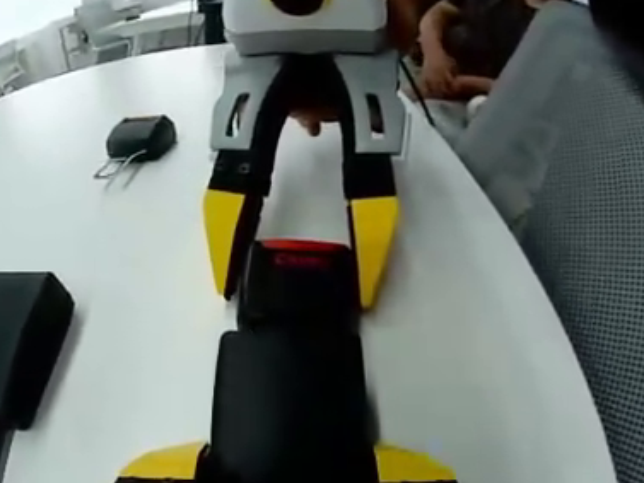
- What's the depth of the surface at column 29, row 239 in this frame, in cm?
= 19.1
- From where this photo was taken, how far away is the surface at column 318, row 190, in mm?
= 240
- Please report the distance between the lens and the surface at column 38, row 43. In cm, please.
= 307.4
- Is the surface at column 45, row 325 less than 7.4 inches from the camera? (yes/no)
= Yes
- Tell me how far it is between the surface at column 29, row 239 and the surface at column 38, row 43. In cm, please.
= 516.9
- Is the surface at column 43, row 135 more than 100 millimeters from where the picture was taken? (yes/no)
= Yes
